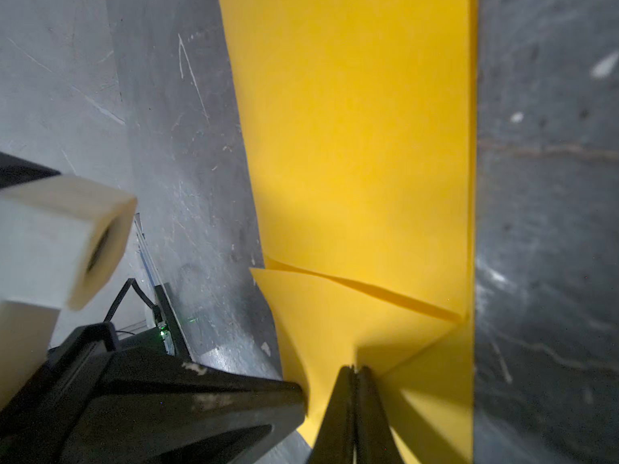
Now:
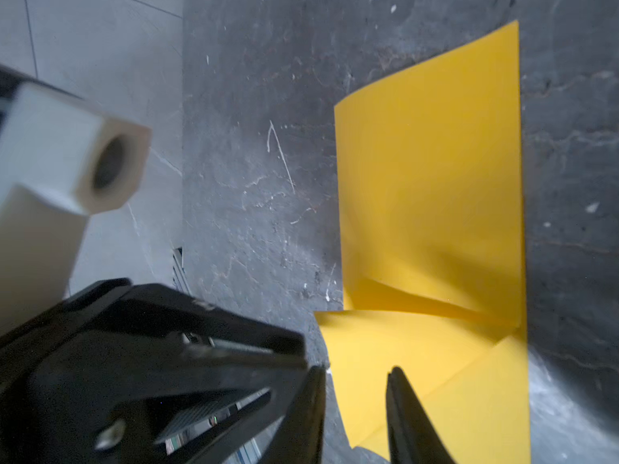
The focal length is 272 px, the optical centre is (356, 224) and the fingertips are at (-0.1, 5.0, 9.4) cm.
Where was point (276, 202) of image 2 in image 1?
[196, 145]
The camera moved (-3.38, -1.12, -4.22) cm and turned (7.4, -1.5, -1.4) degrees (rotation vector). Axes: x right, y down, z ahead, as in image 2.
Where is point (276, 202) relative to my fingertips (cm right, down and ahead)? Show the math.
In image 1: (196, 145)
Lens distortion: small
Corrected for the turn = (196, 145) rotated by (-7.4, 1.5, 1.4) degrees = (211, 179)
Disparity in x = 211 - 276 = -65 px
Pixels from centre = 211 - 356 = -145 px
Depth = (focal length * move right - pixels from centre * move ahead) / disparity = (272 * (-3.38) - (-145) * (-4.22)) / (-65) = (-919.36 - 611.9) / (-65) = -1531.26 / (-65) = 23.6 cm
Right of the camera ≈ -6.9 cm
Down from the camera ≈ -1.7 cm
Offset = (right, down, depth) - fingertips = (-6.9, -1.7, 23.6) - (-0.1, 5.0, 9.4) = (-6.8, -6.7, 14.2) cm
If I closed now, would that point be between the fingertips? no
